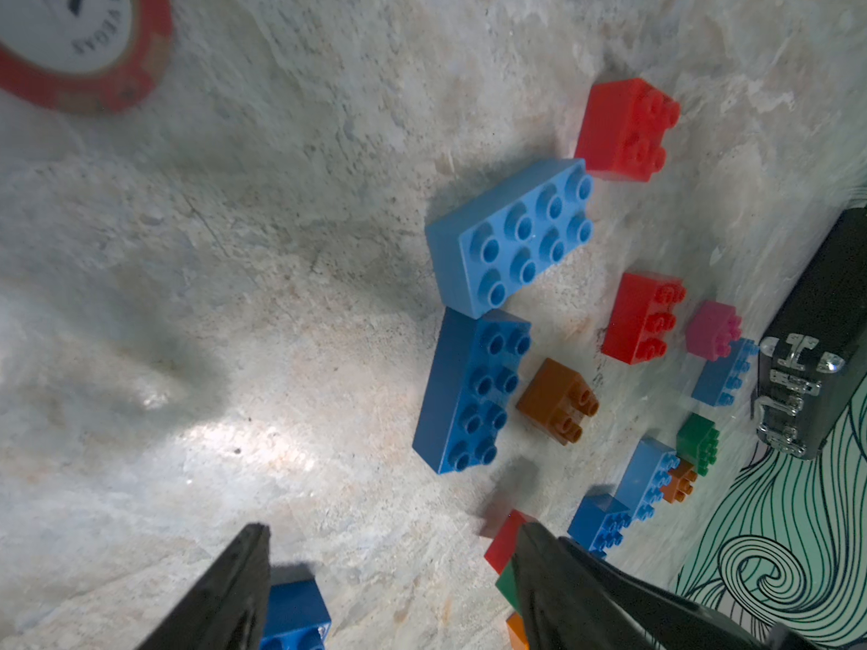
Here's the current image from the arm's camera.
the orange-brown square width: 3 cm
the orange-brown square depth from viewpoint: 19 cm
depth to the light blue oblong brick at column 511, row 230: 13 cm
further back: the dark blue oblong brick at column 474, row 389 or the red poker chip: The dark blue oblong brick
